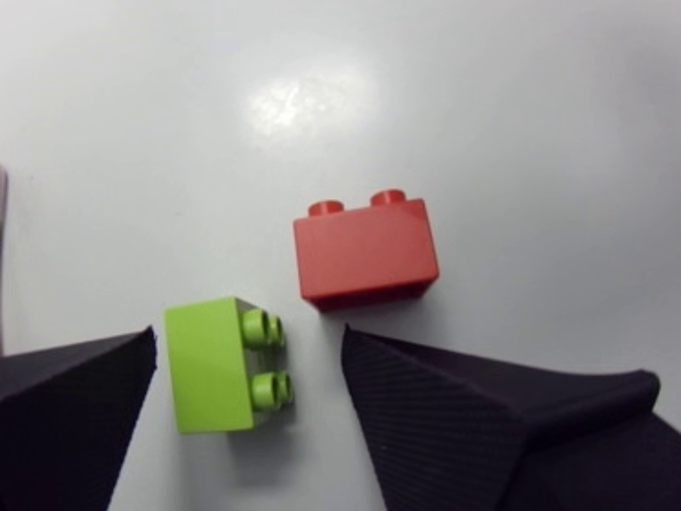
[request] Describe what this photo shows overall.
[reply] Two toy building blocks, one red and one lime green, rest on a shiny white surface. Two dark, ridged gripper fingers reach in from the bottom, with the green block lying between them and the red one just beyond.
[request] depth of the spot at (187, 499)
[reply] The spot at (187, 499) appears at a camera distance of 108 mm.
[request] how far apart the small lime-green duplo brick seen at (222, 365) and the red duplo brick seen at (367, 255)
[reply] In the real scene, the small lime-green duplo brick seen at (222, 365) and the red duplo brick seen at (367, 255) are separated by 41 mm, point to point.
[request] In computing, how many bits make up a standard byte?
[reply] A standard byte is made up of eight bits.
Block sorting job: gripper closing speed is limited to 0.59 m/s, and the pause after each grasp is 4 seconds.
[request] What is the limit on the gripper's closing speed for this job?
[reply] The gripper's closing speed is limited to 0.59 m/s.
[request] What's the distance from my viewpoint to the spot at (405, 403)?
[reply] The camera is separated from the spot at (405, 403) by 74 mm.
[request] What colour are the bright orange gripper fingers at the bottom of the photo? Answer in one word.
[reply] Black
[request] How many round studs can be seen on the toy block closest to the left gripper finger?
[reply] Four round studs can be seen on it.
